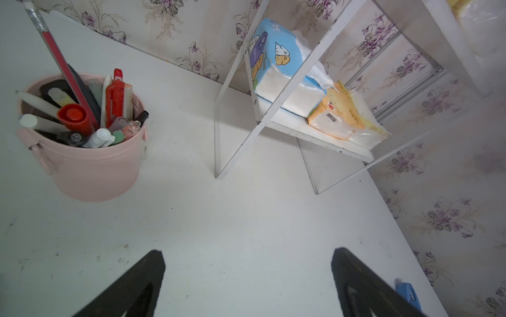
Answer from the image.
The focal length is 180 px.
> Determine the lateral and vertical displacement of the end effector required to align it with the blue-and-white pack in the end effector's frame.
3.8cm right, 9.7cm up
> Lateral offset, tool tip to the pink pen cup?
16.3cm left
> Along the approach direction, how far must the gripper still advance to reach the blue-and-white pack?
~20.7cm
